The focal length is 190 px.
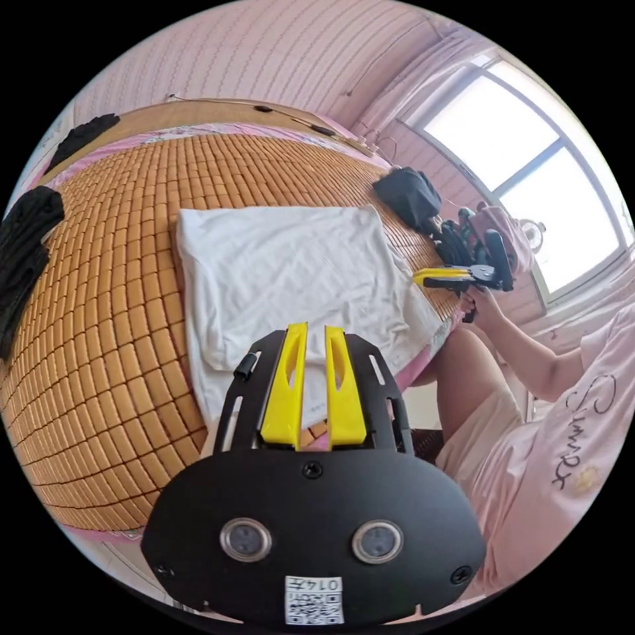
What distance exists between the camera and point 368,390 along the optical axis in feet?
0.254

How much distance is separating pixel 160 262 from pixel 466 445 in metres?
0.666

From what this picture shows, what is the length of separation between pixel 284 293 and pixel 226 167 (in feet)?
1.283

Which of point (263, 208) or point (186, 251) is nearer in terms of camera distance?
point (186, 251)

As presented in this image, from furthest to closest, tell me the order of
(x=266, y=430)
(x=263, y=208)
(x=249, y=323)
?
1. (x=263, y=208)
2. (x=249, y=323)
3. (x=266, y=430)

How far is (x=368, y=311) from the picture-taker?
34.2cm

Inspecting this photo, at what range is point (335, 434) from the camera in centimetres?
6.1

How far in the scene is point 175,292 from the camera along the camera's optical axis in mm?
203

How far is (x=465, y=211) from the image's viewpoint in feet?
1.771

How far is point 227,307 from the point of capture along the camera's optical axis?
0.229 meters

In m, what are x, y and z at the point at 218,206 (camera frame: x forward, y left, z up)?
(0.285, 0.195, 0.225)

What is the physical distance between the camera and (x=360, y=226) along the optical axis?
0.443 meters

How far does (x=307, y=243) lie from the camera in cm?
33.9

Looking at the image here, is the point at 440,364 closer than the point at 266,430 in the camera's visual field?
No

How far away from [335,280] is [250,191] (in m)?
0.283

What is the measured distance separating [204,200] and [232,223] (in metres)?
0.099

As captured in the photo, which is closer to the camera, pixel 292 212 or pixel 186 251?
pixel 186 251

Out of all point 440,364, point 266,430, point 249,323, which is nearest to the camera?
point 266,430

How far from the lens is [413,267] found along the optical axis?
19.92 inches

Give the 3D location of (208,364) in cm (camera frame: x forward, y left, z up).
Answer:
(19.3, 13.2, -4.7)

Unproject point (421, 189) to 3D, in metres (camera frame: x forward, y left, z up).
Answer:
(0.556, -0.397, 0.528)

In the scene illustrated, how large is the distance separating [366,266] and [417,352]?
222 mm

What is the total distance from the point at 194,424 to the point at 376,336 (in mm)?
309
